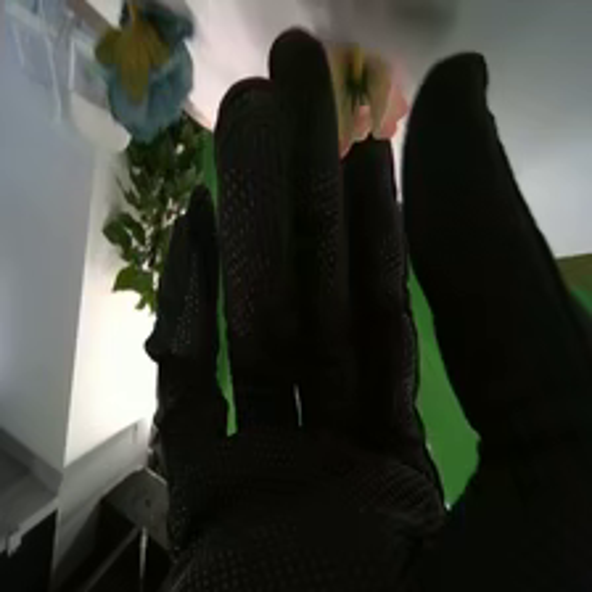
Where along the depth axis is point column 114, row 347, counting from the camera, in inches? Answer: Roughly 108.4 inches.
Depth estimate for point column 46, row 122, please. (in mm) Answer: Roughly 2295 millimetres.
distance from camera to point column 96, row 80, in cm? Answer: Roughly 212.8 centimetres.
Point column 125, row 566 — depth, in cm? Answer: Roughly 268.1 centimetres.
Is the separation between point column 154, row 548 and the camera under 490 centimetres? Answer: Yes.
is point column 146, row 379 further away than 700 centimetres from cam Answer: No.
